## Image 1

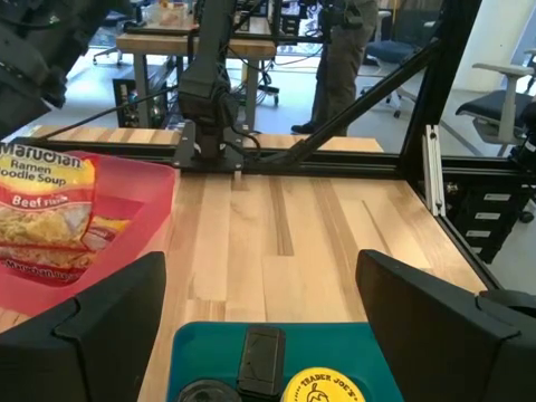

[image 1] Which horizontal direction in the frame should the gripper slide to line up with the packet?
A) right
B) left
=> B
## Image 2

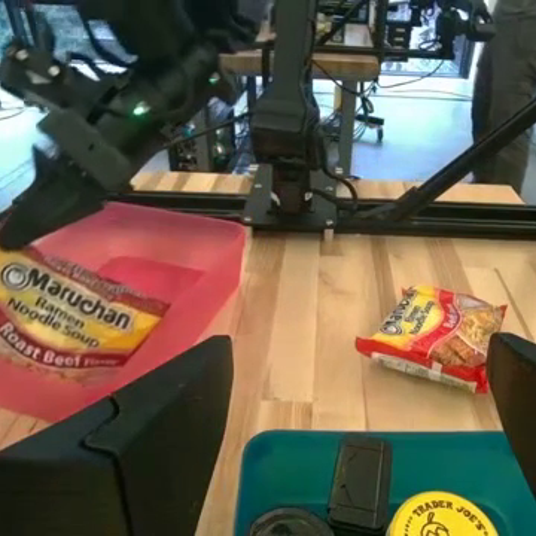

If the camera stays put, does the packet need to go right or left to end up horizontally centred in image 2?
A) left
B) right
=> A
